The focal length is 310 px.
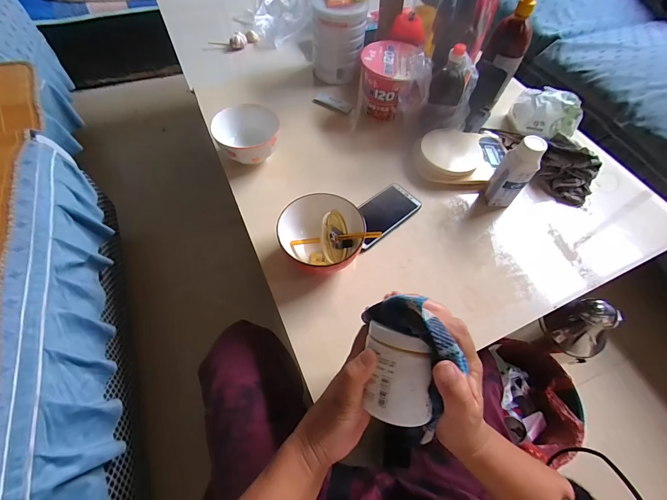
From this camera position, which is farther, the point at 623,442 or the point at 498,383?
the point at 623,442

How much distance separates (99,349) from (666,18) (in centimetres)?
232.5

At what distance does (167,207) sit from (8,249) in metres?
0.64

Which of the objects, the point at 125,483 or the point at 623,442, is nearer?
the point at 125,483

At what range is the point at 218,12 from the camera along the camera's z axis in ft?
3.30

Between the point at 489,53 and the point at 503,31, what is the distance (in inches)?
1.70

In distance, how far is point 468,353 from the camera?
275 millimetres

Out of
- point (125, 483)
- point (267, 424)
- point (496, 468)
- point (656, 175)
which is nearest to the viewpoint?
point (496, 468)

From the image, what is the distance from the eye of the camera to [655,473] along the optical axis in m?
1.01

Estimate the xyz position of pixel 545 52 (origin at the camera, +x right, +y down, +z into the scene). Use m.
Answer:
(0.828, -0.767, 1.207)

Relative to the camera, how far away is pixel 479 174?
0.63 meters

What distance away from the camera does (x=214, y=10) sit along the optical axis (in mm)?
1014

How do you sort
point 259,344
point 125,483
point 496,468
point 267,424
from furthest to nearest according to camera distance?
point 125,483, point 259,344, point 267,424, point 496,468

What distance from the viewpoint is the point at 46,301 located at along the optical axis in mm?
601

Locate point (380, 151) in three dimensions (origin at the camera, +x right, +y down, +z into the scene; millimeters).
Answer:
(115, -241, 761)

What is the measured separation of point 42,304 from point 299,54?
84.8 cm

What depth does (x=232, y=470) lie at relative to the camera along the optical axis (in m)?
0.42

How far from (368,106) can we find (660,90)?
38.36 inches

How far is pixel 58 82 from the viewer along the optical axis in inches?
51.77

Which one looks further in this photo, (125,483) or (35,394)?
(125,483)

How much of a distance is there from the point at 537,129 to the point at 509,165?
0.24 meters

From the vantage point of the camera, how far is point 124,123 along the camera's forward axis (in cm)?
148.3

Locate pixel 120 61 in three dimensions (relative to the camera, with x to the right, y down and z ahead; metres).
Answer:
(-1.083, -0.959, 1.590)
